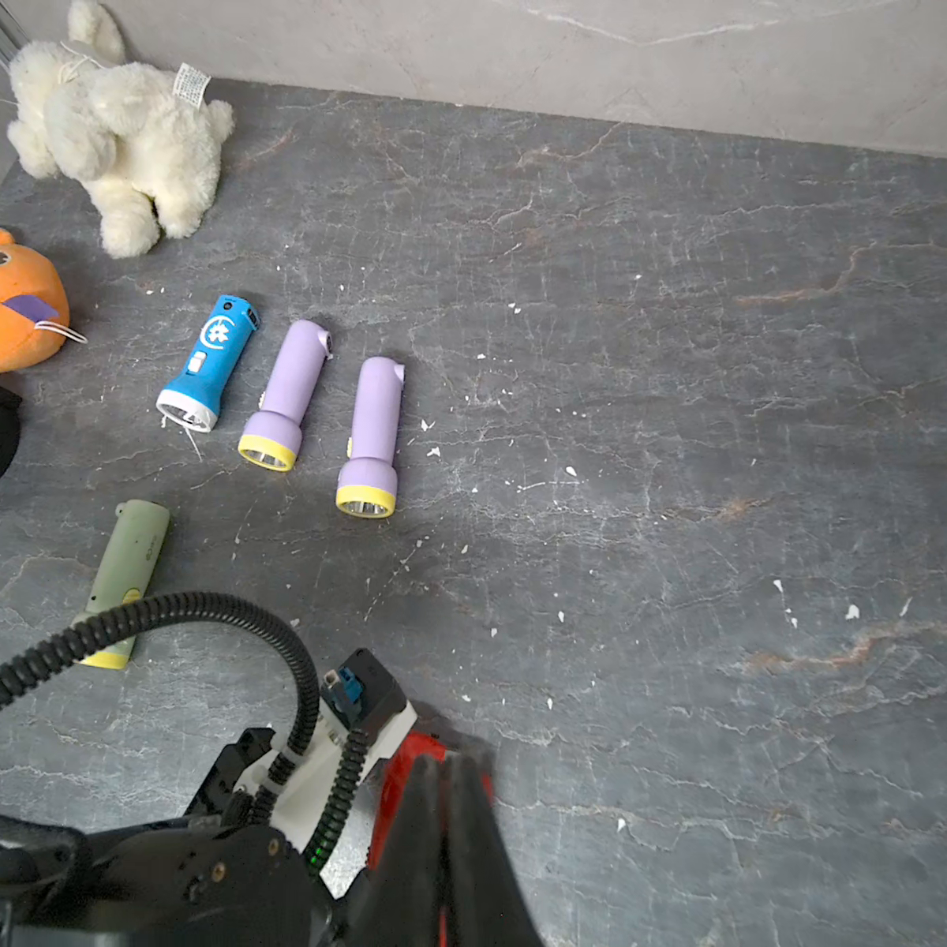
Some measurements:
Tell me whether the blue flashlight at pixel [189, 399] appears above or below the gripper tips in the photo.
above
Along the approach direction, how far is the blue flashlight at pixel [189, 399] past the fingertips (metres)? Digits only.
0.355
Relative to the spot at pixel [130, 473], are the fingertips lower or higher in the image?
lower
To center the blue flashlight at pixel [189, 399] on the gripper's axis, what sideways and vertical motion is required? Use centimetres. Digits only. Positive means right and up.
(-21.8, -5.7)
